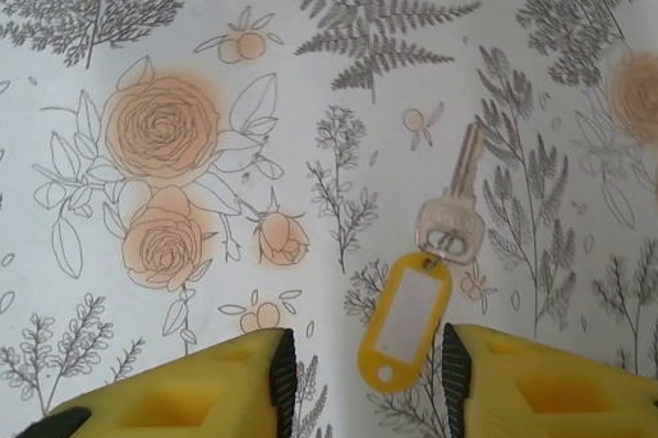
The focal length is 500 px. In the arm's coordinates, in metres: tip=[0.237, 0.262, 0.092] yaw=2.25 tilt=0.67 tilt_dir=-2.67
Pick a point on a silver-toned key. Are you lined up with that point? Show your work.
Silver-toned key: pixel (450, 224)
Spot straight below the gripper: (330, 316)
Offset right in the image: about 0.044 m
Offset up in the image: about 0.030 m
Image right, in the arm's axes = (cos(yaw), sin(yaw)) = (cos(2.25), sin(2.25)) = (-0.628, 0.778)
Image up, in the arm's axes = (-sin(yaw), cos(yaw)) = (-0.778, -0.628)
Move = offset right * image right + offset up * image up = 0.044 * (-0.628, 0.778) + 0.030 * (-0.778, -0.628) = (-0.051, 0.015) m
New position = tip + move = (0.237, 0.262) + (-0.051, 0.015) = (0.186, 0.277) m
Length of the move = sqrt((-0.051)^2 + 0.015^2) = 0.053 m
Lined up (within 0.02 m)? 0.053 >= 0.02, so no
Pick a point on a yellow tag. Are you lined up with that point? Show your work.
Yellow tag: pixel (413, 302)
Spot straight below the gripper: (330, 316)
Offset right in the image: about 0.029 m
Offset up in the image: about 0.004 m
Image right, in the arm's axes = (cos(yaw), sin(yaw)) = (cos(2.25), sin(2.25)) = (-0.628, 0.778)
Image up, in the arm's axes = (-sin(yaw), cos(yaw)) = (-0.778, -0.628)
Move = offset right * image right + offset up * image up = 0.029 * (-0.628, 0.778) + 0.004 * (-0.778, -0.628) = (-0.021, 0.020) m
New position = tip + move = (0.237, 0.262) + (-0.021, 0.020) = (0.216, 0.282) m
Length of the move = sqrt((-0.021)^2 + 0.020^2) = 0.029 m
Lined up (within 0.02 m)? 0.029 >= 0.02, so no
